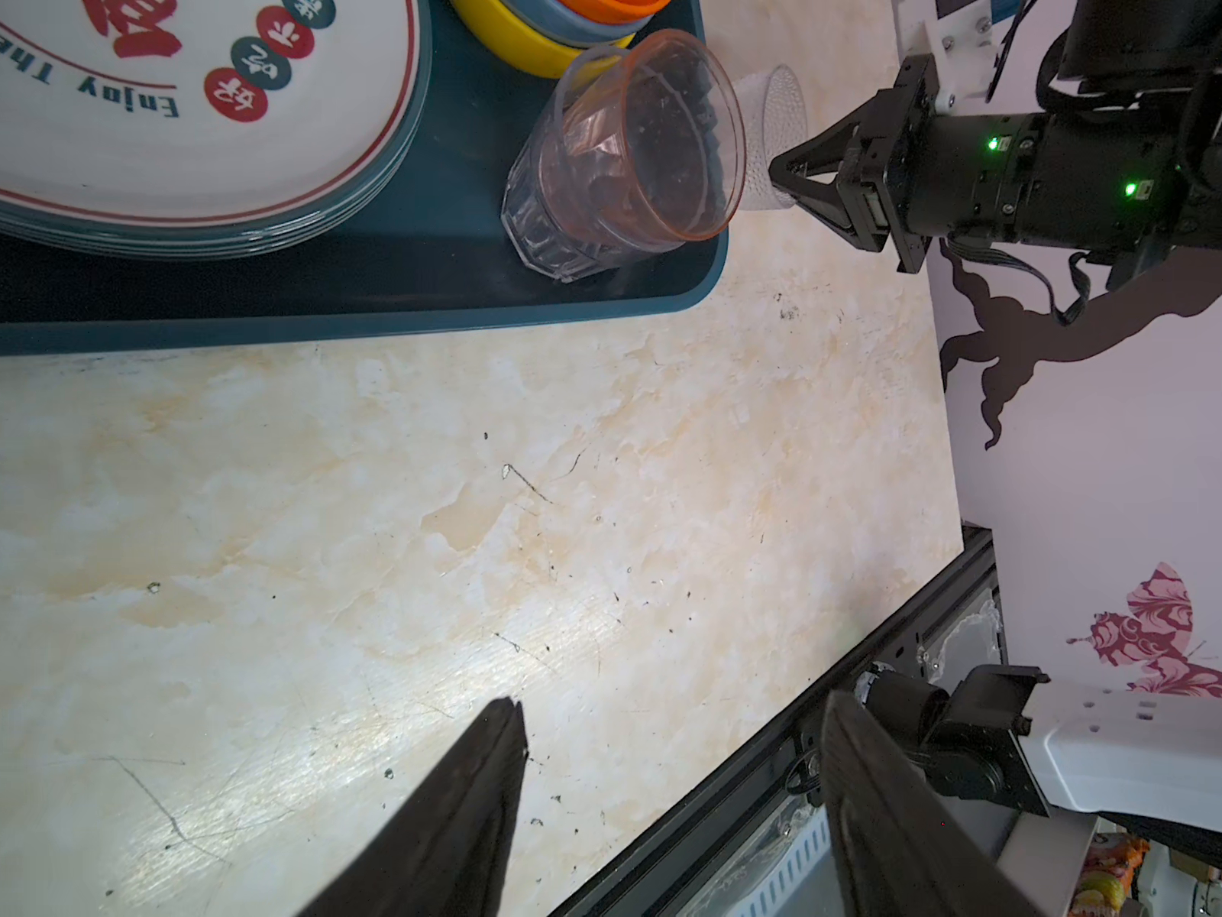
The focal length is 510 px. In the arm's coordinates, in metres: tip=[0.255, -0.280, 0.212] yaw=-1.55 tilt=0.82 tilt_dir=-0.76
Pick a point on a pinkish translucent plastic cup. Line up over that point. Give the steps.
Pinkish translucent plastic cup: pixel (625, 179)
Going straight down, the gripper lands at: (415, 578)
Gap right in the picture ≈ 0.044 m
Gap up in the picture ≈ 0.152 m
Picture right, in the arm's axes = (cos(yaw), sin(yaw)) = (cos(-1.55), sin(-1.55)) = (0.021, -1.000)
Picture up, in the arm's axes = (-sin(yaw), cos(yaw)) = (1.000, 0.021)
Move = gap right × picture right + gap up × picture up = 0.044 × (0.021, -1.000) + 0.152 × (1.000, 0.021) = (0.153, -0.041) m
Goal = tip + move = (0.255, -0.280) + (0.153, -0.041) = (0.408, -0.321) m
Length of the move = √(0.153² + (-0.041)²) = 0.158 m
Lined up before moving (within 0.02 m)? 0.158 ≥ 0.02, so no
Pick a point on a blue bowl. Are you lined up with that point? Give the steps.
Blue bowl: pixel (570, 33)
Going straight down, the gripper lands at: (415, 578)
Gap right in the picture ≈ 0.040 m
Gap up in the picture ≈ 0.234 m
Picture right, in the arm's axes = (cos(yaw), sin(yaw)) = (cos(-1.55), sin(-1.55)) = (0.021, -1.000)
Picture up, in the arm's axes = (-sin(yaw), cos(yaw)) = (1.000, 0.021)
Move = gap right × picture right + gap up × picture up = 0.040 × (0.021, -1.000) + 0.234 × (1.000, 0.021) = (0.235, -0.035) m
Goal = tip + move = (0.255, -0.280) + (0.235, -0.035) = (0.490, -0.315) m
Length of the move = √(0.235² + (-0.035)²) = 0.238 m
Lined up (within 0.02 m)? 0.238 ≥ 0.02, so no
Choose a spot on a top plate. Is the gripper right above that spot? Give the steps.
Top plate: pixel (163, 116)
Going straight down, the gripper lands at: (415, 578)
Gap right in the picture ≈ -0.096 m
Gap up in the picture ≈ 0.165 m
Picture right, in the arm's axes = (cos(yaw), sin(yaw)) = (cos(-1.55), sin(-1.55)) = (0.021, -1.000)
Picture up, in the arm's axes = (-sin(yaw), cos(yaw)) = (1.000, 0.021)
Move = gap right × picture right + gap up × picture up = -0.096 × (0.021, -1.000) + 0.165 × (1.000, 0.021) = (0.163, 0.099) m
Goal = tip + move = (0.255, -0.280) + (0.163, 0.099) = (0.418, -0.181) m
Length of the move = √(0.163² + 0.099²) = 0.191 m
Lined up (within 0.02 m)? 0.191 ≥ 0.02, so no
